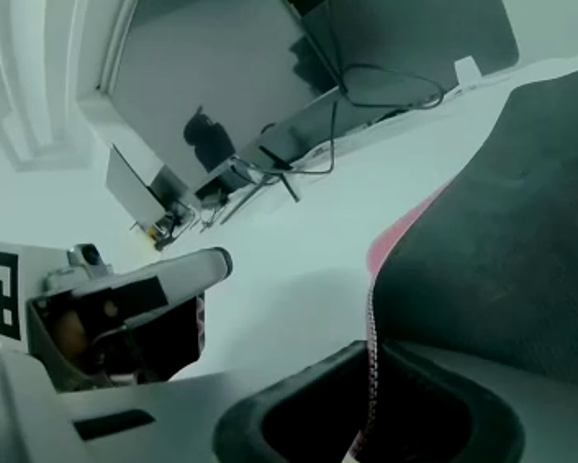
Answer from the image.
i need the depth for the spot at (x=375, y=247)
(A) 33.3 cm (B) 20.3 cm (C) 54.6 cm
B
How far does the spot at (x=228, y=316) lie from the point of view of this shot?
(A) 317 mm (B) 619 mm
A
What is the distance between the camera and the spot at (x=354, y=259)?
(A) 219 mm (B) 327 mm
A
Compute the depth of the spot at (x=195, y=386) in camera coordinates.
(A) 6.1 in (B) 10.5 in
B
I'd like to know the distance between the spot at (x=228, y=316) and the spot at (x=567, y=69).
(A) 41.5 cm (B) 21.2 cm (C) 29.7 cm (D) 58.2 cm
D
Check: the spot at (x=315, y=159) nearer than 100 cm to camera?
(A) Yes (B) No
A
